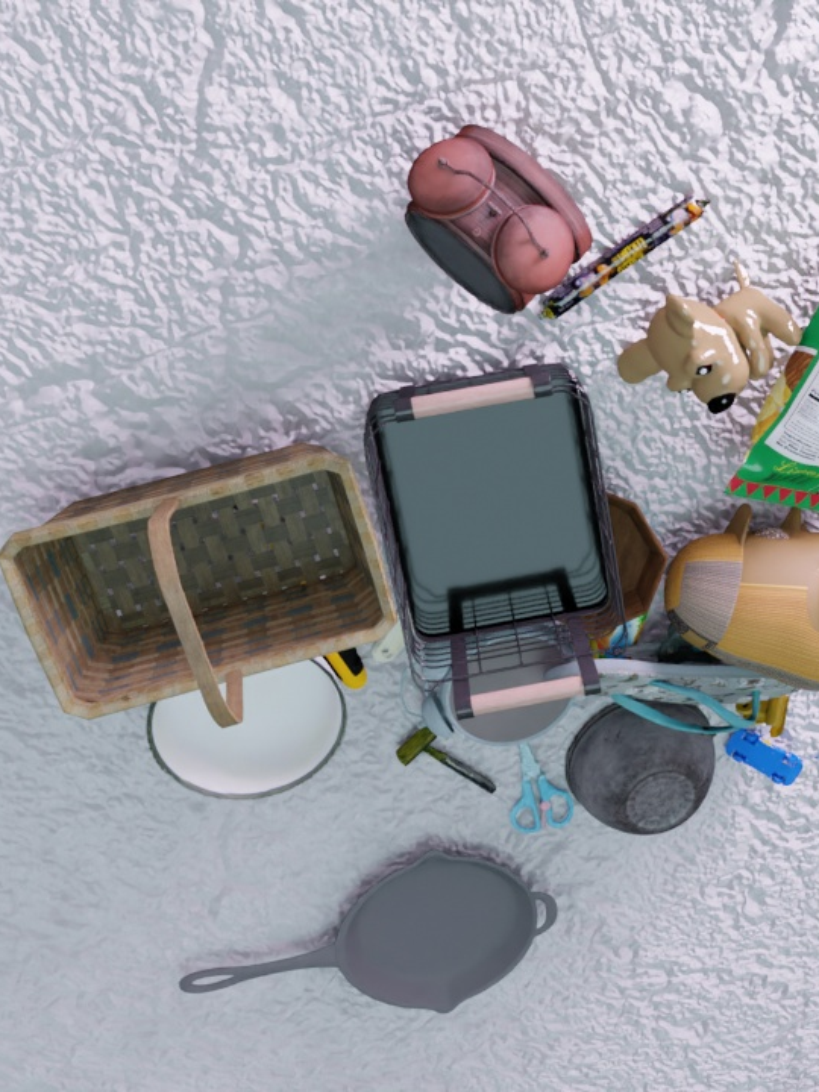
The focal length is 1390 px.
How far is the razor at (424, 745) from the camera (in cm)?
124.3
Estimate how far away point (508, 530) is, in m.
0.97
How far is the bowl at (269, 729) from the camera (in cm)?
111.9
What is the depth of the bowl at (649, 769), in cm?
128.0
